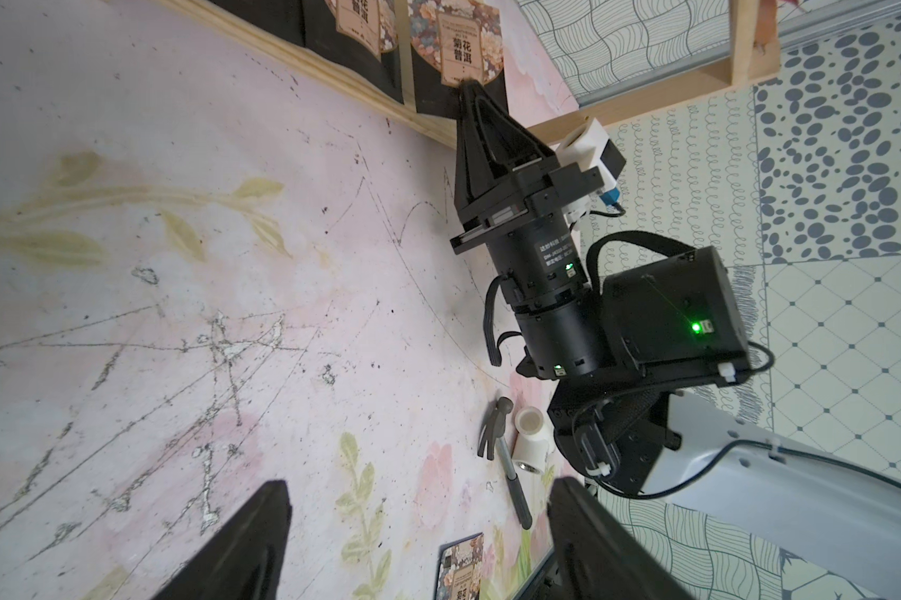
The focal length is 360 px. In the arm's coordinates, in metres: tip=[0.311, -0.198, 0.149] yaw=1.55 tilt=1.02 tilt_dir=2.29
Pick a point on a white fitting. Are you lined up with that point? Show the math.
White fitting: pixel (534, 445)
Where the gripper would land if lowered vertically: (217, 432)
Error right in the picture ≈ 0.336 m
Error up in the picture ≈ -0.062 m
Picture right, in the arm's axes = (cos(yaw), sin(yaw)) = (cos(1.55), sin(1.55)) = (0.021, 1.000)
Picture up, in the arm's axes = (-sin(yaw), cos(yaw)) = (-1.000, 0.021)
Move = error right × picture right + error up × picture up = 0.336 × (0.021, 1.000) + (-0.062) × (-1.000, 0.021) = (0.069, 0.335) m
New position = tip + move = (0.311, -0.198) + (0.069, 0.335) = (0.380, 0.137) m
Length of the move = √(0.069² + 0.335²) = 0.342 m
Lined up (within 0.02 m)? 0.342 ≥ 0.02, so no
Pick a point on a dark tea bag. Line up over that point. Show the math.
Dark tea bag: pixel (456, 26)
Where the gripper would land if lowered vertically: (217, 432)
Error right in the picture ≈ 0.112 m
Error up in the picture ≈ 0.251 m
Picture right, in the arm's axes = (cos(yaw), sin(yaw)) = (cos(1.55), sin(1.55)) = (0.021, 1.000)
Picture up, in the arm's axes = (-sin(yaw), cos(yaw)) = (-1.000, 0.021)
Move = error right × picture right + error up × picture up = 0.112 × (0.021, 1.000) + 0.251 × (-1.000, 0.021) = (-0.249, 0.117) m
New position = tip + move = (0.311, -0.198) + (-0.249, 0.117) = (0.062, -0.081) m
Length of the move = √((-0.249)² + 0.117²) = 0.275 m
Lined up already (within 0.02 m)? 0.275 ≥ 0.02, so no
